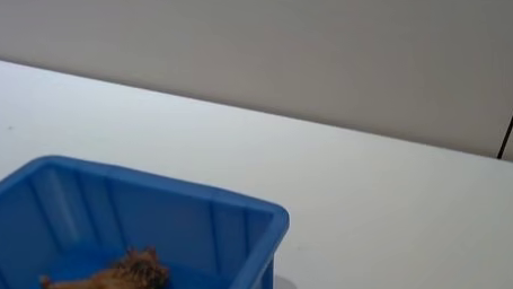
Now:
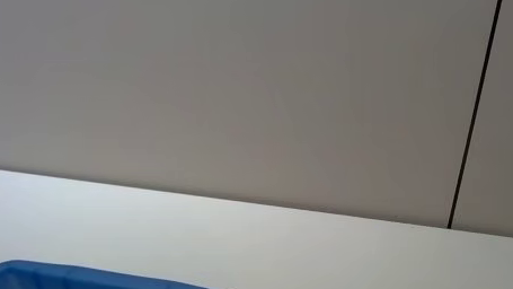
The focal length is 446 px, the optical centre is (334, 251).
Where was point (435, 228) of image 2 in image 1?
[485, 158]
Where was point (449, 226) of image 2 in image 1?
[499, 156]
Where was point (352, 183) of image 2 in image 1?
[401, 102]
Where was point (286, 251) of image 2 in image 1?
[329, 170]
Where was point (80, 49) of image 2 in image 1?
out of view
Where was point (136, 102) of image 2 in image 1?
out of view
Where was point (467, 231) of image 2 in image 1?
out of view
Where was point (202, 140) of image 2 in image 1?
[242, 44]
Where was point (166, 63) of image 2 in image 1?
out of view
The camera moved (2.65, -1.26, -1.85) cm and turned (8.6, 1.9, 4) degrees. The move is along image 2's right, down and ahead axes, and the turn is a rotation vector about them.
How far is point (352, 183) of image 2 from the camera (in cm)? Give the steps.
In image 1: (401, 102)
Lens distortion: small
With the camera's turn undone = (401, 102) rotated by (-8.6, -1.9, -4) degrees = (376, 170)
Disparity in x = 376 − 352 = 24 px
Pixels from centre = 376 − 334 = 42 px
Depth = (focal length × move right − pixels from centre × move ahead) ÷ disparity = (446 × 2.65 − 42 × (-1.85)) ÷ 24 = (1181.9 − (-77.7)) ÷ 24 = 1259.6 ÷ 24 = 52.5 cm
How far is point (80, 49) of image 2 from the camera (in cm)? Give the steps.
In image 1: out of view, so can't triangulate
Estimated depth ≈ 48.7 cm
